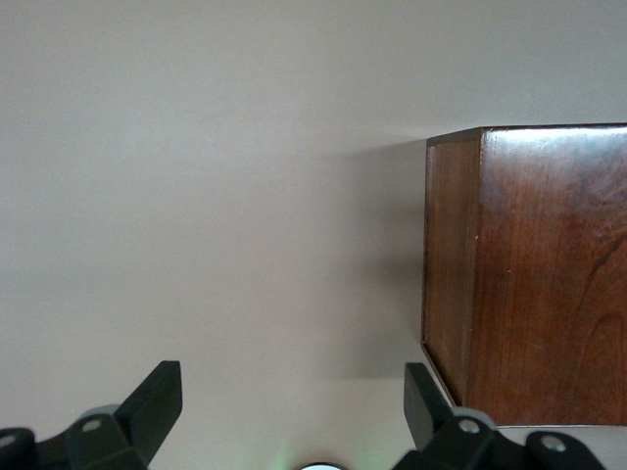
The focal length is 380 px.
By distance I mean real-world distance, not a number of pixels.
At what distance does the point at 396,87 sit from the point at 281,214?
26.3cm

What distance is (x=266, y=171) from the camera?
60.1 cm

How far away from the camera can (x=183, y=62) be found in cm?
57.1

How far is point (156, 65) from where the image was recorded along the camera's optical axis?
22.55 inches

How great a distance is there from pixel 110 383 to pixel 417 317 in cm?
56.0

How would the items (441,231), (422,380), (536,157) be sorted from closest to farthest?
(422,380) < (536,157) < (441,231)

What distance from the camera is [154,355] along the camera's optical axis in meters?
0.67

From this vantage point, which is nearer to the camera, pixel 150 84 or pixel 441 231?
pixel 441 231

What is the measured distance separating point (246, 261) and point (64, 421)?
1.527 ft

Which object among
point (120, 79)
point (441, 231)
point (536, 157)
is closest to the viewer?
point (536, 157)

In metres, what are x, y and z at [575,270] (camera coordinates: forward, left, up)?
(0.405, -0.279, -0.034)

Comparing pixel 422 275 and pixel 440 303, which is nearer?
pixel 440 303

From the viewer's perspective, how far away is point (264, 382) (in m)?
0.67

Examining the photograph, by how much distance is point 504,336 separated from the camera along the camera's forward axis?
422mm

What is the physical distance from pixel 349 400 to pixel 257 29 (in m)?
0.63

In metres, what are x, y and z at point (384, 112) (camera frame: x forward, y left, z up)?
(0.580, -0.104, 0.195)

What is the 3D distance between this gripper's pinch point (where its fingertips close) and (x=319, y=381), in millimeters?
542

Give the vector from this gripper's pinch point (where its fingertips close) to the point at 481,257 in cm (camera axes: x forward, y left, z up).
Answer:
(24.1, -18.7, 4.3)

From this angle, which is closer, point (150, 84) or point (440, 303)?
point (440, 303)

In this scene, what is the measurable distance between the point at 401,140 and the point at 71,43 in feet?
1.71

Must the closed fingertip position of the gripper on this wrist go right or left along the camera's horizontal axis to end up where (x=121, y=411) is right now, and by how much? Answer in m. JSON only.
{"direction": "left", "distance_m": 0.049}

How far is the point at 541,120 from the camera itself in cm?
57.8

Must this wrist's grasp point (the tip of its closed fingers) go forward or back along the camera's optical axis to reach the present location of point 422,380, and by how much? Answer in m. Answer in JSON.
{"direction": "back", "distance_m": 0.031}

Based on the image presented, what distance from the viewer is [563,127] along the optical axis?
379 millimetres

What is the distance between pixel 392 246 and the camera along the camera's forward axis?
621mm

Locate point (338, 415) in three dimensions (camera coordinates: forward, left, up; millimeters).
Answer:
(684, -40, -319)

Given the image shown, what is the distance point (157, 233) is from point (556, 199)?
564 mm
